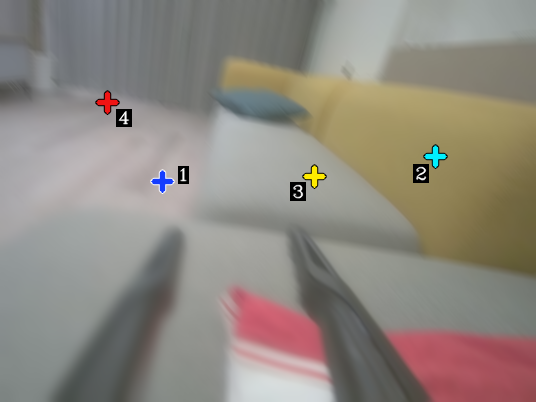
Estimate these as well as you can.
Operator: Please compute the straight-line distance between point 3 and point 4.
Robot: 9.6 feet
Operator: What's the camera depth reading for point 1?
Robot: 4.5 feet
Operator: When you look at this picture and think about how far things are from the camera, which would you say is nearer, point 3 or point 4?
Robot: point 3
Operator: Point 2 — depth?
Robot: 2.6 feet
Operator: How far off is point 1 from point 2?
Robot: 3.8 feet
